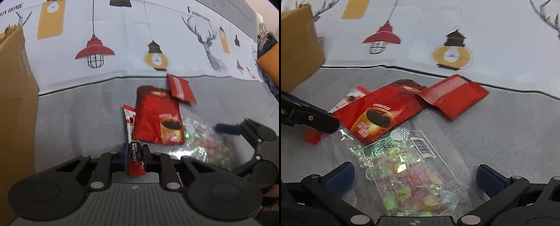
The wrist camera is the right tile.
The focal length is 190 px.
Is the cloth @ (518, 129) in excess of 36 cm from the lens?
No
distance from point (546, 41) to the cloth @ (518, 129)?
Approx. 19.7 cm
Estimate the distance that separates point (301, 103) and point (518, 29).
Approx. 33.2 cm
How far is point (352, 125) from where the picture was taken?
Approx. 18.4 cm
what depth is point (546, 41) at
Approx. 25.4 cm
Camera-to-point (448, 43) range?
Approx. 28.8 cm
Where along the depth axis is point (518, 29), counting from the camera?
Approx. 26.9 cm
